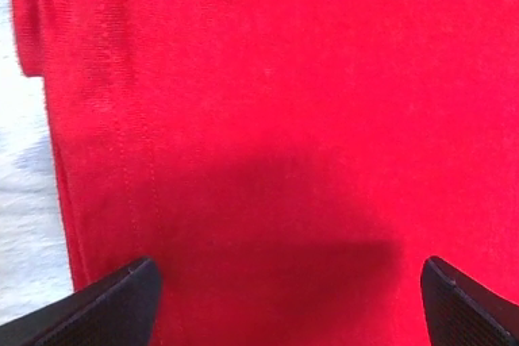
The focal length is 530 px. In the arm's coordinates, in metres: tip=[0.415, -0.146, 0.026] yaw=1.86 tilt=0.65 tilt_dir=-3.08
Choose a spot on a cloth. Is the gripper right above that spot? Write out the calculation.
Cloth: pixel (323, 80)
Where the gripper would land: (281, 259)
Error right in the picture ≈ 0.012 m
Error up in the picture ≈ 0.052 m
Picture right, in the arm's axes = (cos(yaw), sin(yaw)) = (cos(1.86), sin(1.86)) = (-0.285, 0.958)
Picture up, in the arm's axes = (-sin(yaw), cos(yaw)) = (-0.958, -0.285)
Move = error right × picture right + error up × picture up = 0.012 × (-0.285, 0.958) + 0.052 × (-0.958, -0.285) = (-0.053, -0.003) m
Goal = tip + move = (0.415, -0.146) + (-0.053, -0.003) = (0.362, -0.149) m
Distance to move = √((-0.053)² + (-0.003)²) = 0.053 m
Lined up (within 0.02 m)? 0.053 ≥ 0.02, so no
